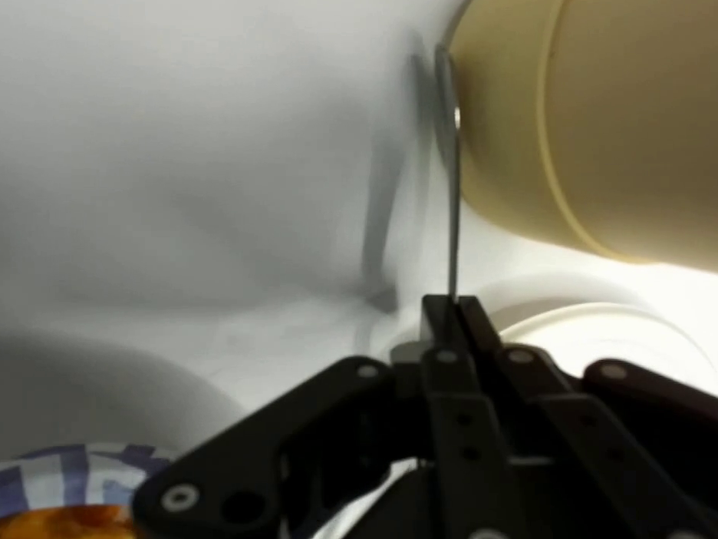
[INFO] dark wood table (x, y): not in view
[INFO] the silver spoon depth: 17 cm
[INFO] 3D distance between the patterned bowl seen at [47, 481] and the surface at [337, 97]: 12 cm
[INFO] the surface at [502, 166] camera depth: 16 cm
